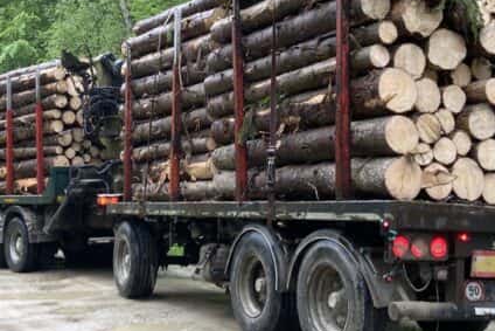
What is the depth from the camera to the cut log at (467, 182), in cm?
607.8
